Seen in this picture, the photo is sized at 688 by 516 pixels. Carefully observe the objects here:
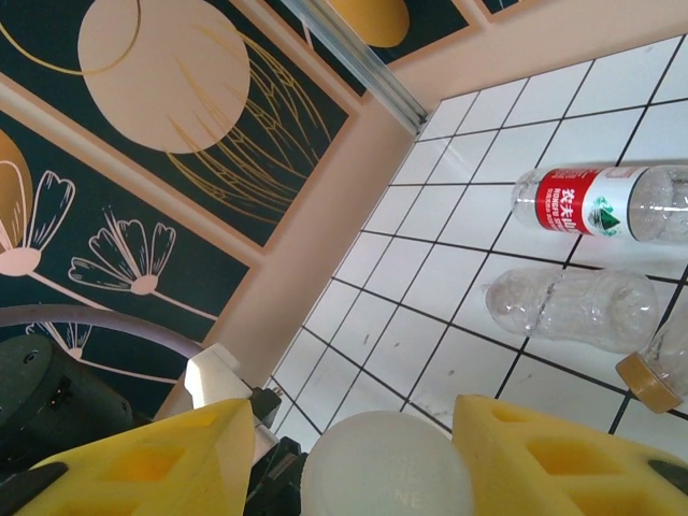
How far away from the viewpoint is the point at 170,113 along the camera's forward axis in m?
0.67

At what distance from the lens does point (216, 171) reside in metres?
0.72

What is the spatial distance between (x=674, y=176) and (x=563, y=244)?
0.12 meters

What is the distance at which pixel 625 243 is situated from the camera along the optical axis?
386mm

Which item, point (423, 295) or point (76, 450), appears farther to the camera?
point (423, 295)

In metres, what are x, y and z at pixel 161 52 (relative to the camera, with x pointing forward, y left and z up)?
(0.656, 0.284, 0.328)

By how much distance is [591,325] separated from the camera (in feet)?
1.16

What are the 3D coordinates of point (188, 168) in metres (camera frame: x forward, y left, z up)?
(0.697, 0.255, 0.155)

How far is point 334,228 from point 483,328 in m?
0.44

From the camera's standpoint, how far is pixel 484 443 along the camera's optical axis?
0.245 feet

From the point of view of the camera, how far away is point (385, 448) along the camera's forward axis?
0.08 metres

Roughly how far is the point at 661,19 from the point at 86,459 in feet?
2.11

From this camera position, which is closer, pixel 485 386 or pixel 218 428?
pixel 218 428

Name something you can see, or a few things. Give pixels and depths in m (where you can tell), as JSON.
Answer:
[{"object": "round white cap", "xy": [388, 478], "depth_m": 0.075}, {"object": "unlabelled clear bottle", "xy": [570, 306]}]

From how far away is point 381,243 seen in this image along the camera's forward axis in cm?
69.6

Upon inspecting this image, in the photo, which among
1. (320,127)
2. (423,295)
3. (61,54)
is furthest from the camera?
(320,127)

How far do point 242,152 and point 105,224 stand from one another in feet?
0.81

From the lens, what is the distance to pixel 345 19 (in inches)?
29.72
